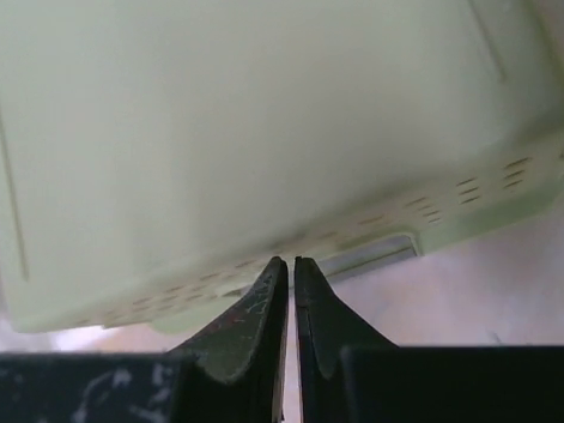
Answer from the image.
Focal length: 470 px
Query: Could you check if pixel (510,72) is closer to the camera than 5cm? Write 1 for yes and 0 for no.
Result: 0
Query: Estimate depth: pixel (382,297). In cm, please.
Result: It's roughly 20.1cm from the lens.
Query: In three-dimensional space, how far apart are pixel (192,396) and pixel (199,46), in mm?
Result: Roughly 128mm in a straight line.
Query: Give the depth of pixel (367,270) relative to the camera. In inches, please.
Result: Around 8.1in.
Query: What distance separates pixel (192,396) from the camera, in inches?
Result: Close to 1.4in.
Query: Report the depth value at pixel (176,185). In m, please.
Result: 0.143m, roughly.
